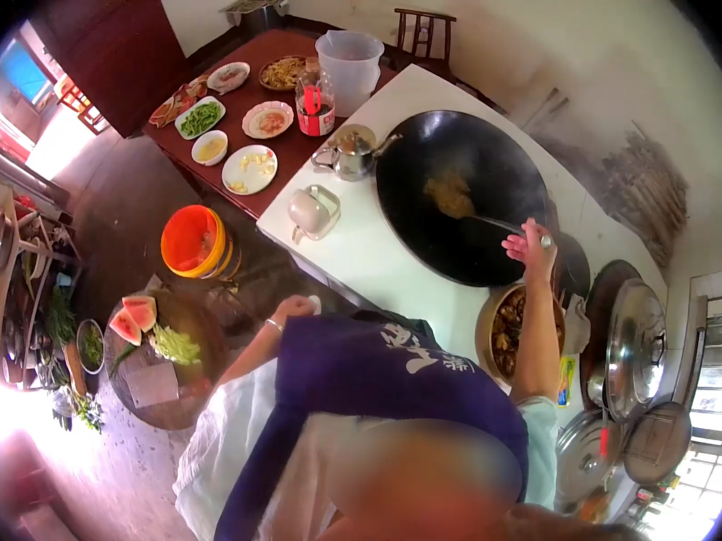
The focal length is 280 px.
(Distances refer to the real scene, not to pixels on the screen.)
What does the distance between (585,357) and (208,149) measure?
53.38 inches

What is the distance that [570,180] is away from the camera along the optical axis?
792 millimetres

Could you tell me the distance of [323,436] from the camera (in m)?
0.19

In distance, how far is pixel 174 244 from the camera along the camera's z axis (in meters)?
1.01

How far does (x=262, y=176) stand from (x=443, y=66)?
165.8 centimetres

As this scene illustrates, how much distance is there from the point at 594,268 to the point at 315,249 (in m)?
0.95

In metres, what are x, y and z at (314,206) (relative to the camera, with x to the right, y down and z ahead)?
(-0.091, -0.125, 0.527)

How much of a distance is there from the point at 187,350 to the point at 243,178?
512mm

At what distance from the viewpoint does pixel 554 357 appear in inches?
13.98

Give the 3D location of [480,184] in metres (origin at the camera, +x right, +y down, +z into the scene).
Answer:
(0.356, -0.263, 0.754)

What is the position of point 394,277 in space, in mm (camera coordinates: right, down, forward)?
(76, 15, 639)

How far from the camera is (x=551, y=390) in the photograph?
1.089 feet

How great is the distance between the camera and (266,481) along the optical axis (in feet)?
0.51

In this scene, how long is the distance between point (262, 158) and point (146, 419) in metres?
0.83

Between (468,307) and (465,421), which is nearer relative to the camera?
(465,421)

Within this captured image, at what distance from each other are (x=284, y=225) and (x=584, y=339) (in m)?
0.94

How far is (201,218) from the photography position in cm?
107.8

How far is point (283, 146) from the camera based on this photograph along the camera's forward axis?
0.79 m

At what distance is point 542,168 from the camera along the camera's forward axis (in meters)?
0.77
